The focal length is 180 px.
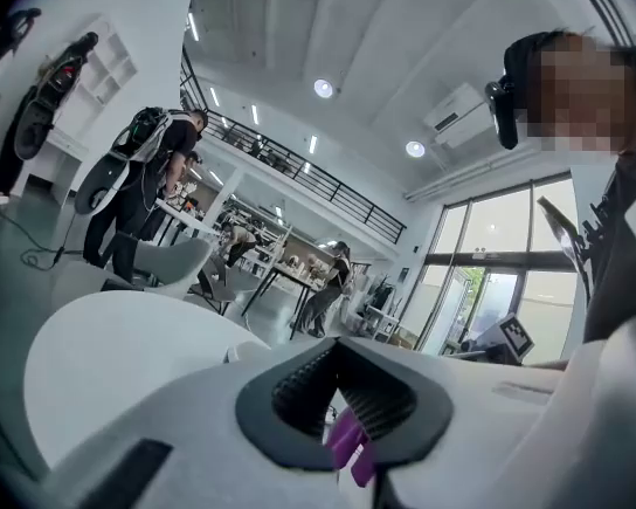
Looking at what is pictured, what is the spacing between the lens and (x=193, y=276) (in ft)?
2.00

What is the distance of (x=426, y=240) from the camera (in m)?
5.13

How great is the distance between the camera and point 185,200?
5.458 ft

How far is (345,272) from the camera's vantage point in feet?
7.75
